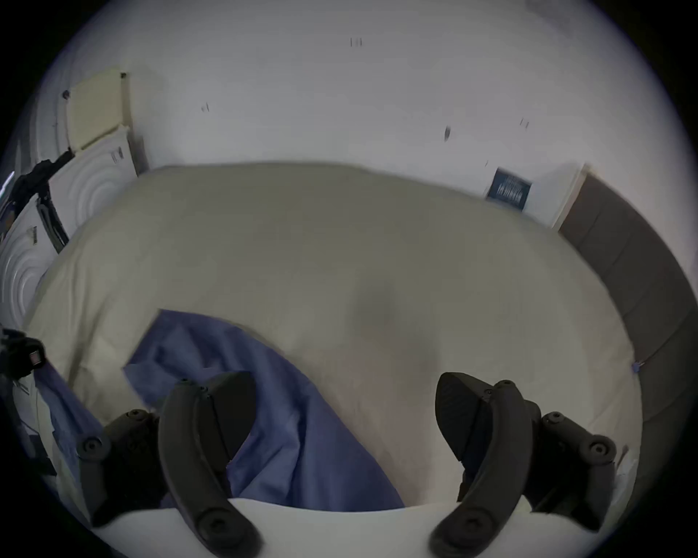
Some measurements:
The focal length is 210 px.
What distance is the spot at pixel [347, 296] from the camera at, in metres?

Depth: 0.244 metres.

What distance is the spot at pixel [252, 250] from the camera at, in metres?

Depth: 0.286 metres.

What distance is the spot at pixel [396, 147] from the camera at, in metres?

Depth: 0.596 metres.

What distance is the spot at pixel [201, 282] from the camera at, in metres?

Depth: 0.236 metres.

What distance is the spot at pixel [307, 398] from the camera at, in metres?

Depth: 0.163 metres.

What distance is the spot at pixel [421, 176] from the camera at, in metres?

Depth: 0.636 metres.

